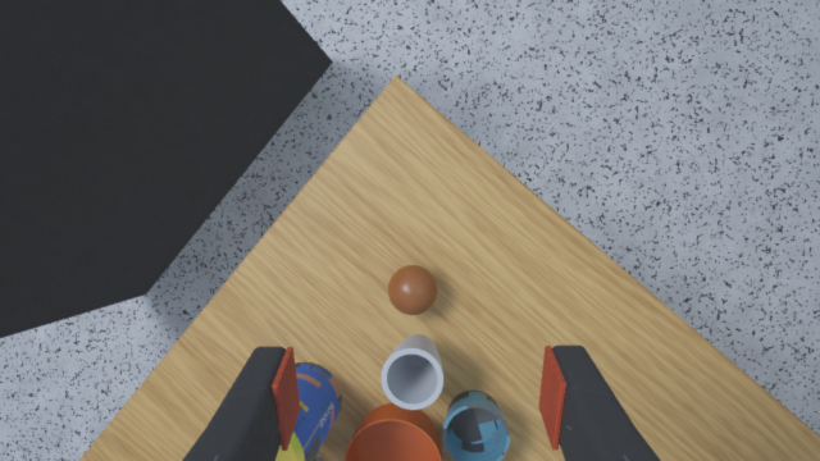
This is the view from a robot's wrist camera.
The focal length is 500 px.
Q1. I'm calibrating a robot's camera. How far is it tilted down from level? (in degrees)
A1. roughly 84 degrees

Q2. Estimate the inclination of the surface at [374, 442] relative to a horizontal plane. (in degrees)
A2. roughly 0 degrees

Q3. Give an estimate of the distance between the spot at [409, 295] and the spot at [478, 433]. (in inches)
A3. roughly 6 inches

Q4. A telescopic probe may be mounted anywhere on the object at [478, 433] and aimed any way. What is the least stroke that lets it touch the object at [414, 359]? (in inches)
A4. roughly 1 inch

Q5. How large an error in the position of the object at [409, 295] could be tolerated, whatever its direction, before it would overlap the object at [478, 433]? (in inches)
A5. roughly 3 inches

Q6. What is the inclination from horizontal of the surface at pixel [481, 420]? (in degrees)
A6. roughly 0 degrees

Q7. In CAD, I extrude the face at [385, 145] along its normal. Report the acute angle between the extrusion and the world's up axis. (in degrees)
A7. roughly 0 degrees

